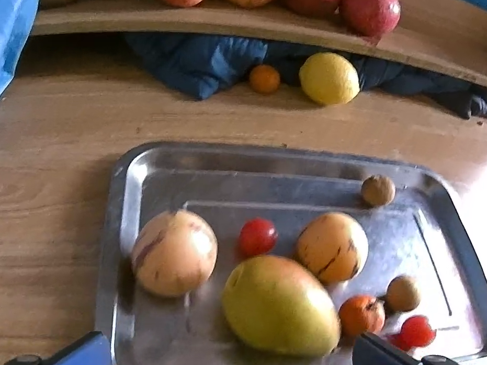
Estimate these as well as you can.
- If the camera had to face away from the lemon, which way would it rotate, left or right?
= left
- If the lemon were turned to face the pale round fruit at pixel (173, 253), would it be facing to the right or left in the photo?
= left
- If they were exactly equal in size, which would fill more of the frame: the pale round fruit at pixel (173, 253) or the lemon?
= the pale round fruit
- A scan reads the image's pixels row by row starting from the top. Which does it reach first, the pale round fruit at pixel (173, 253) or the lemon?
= the lemon
